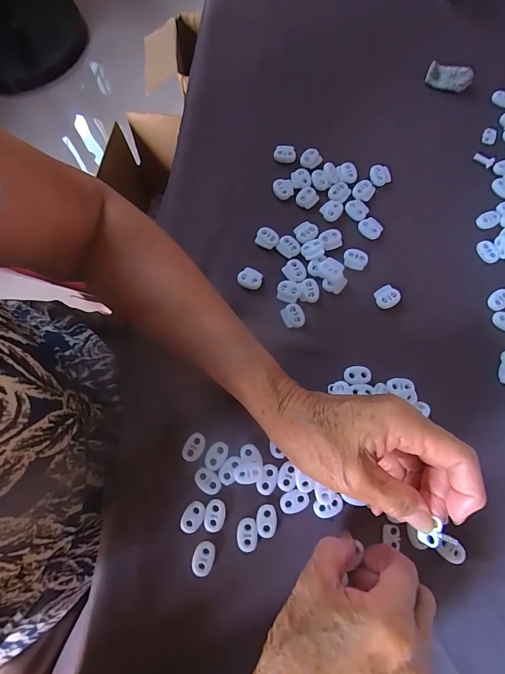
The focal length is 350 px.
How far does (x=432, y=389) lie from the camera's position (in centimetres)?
29.6

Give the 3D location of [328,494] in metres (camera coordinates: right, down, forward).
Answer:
(0.058, 0.120, 0.269)

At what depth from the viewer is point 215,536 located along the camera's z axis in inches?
10.43

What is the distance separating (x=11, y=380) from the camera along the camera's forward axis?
19.4 cm

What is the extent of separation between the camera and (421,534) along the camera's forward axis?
0.218 metres

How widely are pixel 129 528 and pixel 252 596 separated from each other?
0.343 ft

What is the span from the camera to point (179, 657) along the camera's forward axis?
24.0cm

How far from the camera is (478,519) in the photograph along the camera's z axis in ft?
0.886

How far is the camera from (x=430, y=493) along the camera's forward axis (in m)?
0.220

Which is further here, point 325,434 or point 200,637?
point 200,637

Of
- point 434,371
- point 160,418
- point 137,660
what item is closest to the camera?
point 137,660

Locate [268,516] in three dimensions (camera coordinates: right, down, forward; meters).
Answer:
(0.012, 0.137, 0.268)

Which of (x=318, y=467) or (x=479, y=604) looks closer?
(x=318, y=467)

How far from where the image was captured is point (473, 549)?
0.265 m

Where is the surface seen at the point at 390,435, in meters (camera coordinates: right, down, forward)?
(0.081, 0.057, 0.205)

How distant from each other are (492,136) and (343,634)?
1.511 ft

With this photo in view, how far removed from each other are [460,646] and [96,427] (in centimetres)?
32.0

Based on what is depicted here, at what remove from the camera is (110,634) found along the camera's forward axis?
0.810 ft

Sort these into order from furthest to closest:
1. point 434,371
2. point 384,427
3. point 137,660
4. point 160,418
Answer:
1. point 160,418
2. point 434,371
3. point 137,660
4. point 384,427

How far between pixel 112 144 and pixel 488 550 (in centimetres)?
86.1

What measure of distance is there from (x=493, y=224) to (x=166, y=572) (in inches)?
16.38

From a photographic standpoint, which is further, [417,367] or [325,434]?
[417,367]

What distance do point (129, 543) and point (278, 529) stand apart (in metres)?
0.112
